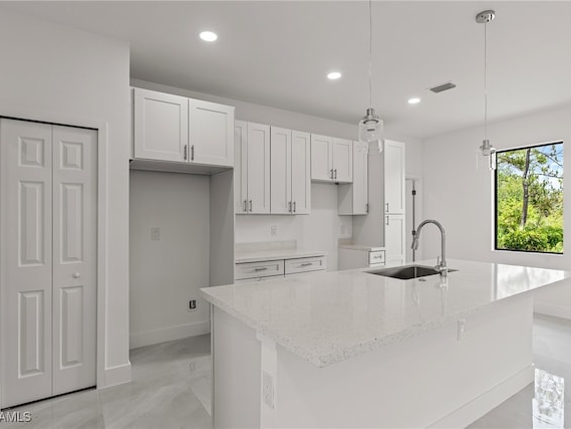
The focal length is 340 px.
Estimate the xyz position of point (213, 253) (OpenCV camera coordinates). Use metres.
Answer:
(-0.81, 0.44, 3.75)

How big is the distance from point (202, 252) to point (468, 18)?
10.5 ft

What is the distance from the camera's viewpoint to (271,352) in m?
1.34

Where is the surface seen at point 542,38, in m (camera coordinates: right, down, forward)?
(2.03, -1.39, 2.67)

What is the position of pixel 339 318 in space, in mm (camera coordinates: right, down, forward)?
(229, 441, 1421)

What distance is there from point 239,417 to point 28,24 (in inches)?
114

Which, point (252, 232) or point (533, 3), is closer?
point (533, 3)

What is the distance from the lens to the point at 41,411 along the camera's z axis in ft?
7.42

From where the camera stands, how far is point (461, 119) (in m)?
4.88

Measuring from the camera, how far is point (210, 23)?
245 cm

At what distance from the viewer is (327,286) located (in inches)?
80.2

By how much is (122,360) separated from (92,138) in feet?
5.72

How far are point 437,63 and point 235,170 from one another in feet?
7.07

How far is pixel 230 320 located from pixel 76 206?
1.57m

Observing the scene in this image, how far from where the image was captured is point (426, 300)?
1.70m

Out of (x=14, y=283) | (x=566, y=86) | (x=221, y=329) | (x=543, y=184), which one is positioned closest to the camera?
(x=221, y=329)

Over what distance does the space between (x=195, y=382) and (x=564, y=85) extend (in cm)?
474

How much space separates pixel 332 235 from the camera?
4798mm

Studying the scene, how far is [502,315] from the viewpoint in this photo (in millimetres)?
2365

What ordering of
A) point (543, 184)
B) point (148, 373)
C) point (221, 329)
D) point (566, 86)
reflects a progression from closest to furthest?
point (221, 329) → point (148, 373) → point (566, 86) → point (543, 184)

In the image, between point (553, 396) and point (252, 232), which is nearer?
point (553, 396)

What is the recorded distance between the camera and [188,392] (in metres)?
2.52

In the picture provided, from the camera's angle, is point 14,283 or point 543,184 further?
point 543,184
